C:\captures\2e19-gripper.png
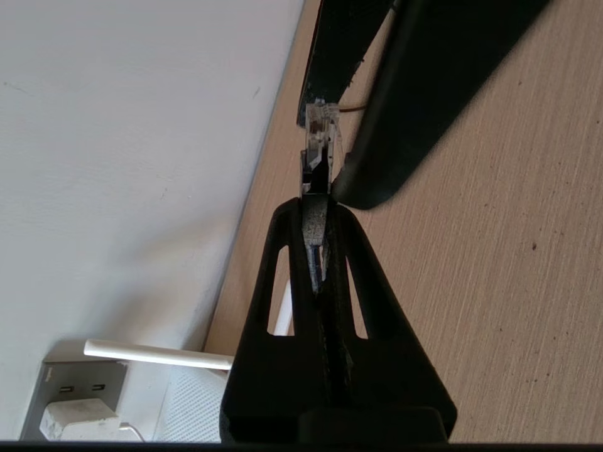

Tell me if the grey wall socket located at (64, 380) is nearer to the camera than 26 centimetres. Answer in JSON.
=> {"answer": false}
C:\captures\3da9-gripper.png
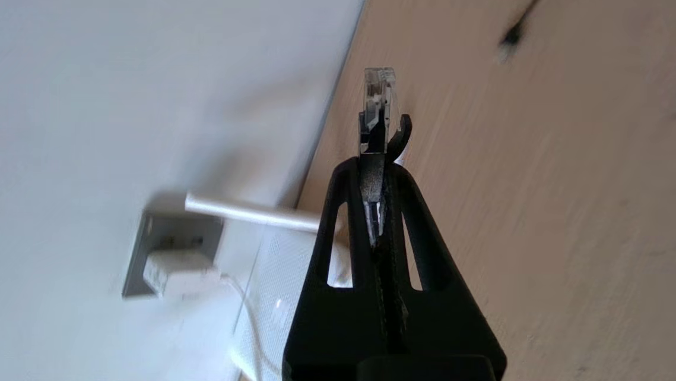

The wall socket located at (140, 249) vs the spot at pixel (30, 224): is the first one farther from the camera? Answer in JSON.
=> {"answer": true}
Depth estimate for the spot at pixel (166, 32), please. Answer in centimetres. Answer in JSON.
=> {"answer_cm": 33.2}
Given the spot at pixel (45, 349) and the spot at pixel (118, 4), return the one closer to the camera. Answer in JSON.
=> {"answer": "spot at pixel (118, 4)"}
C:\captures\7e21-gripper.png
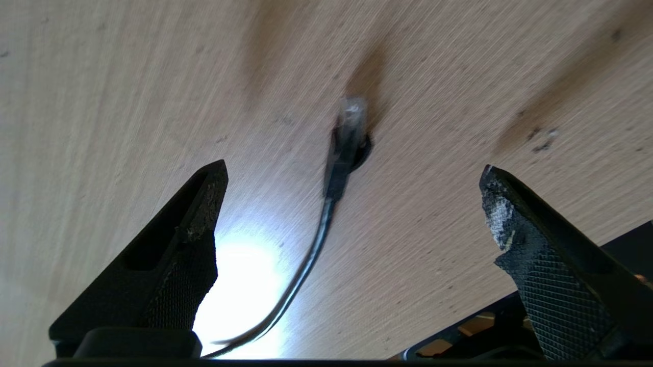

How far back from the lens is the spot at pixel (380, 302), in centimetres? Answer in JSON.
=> {"answer_cm": 19.7}
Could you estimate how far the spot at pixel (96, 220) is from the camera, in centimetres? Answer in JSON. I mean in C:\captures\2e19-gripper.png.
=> {"answer_cm": 39.5}
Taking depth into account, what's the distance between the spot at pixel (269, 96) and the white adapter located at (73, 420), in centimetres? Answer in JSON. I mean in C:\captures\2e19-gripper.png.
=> {"answer_cm": 42.5}
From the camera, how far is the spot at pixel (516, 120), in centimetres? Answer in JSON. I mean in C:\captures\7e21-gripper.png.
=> {"answer_cm": 12.3}
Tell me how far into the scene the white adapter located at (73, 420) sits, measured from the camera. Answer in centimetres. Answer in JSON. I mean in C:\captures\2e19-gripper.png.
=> {"answer_cm": 37.3}
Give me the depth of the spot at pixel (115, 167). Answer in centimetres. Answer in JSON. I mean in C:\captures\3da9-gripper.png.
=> {"answer_cm": 34.1}
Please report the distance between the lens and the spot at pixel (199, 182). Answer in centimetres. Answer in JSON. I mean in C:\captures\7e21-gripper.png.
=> {"answer_cm": 9.9}
